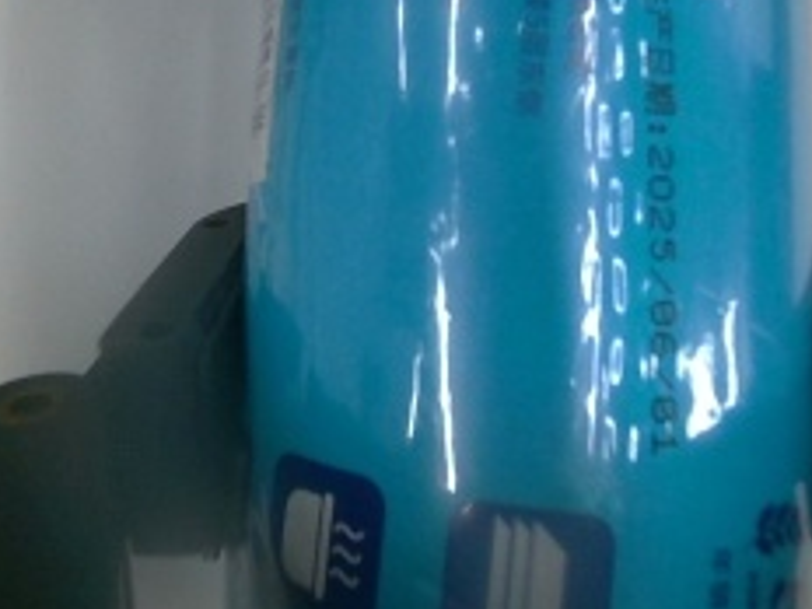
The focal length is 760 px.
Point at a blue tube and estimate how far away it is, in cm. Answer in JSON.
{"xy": [533, 208], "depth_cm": 6.1}
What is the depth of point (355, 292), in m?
0.064
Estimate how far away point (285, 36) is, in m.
0.070
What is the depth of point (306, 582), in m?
0.064
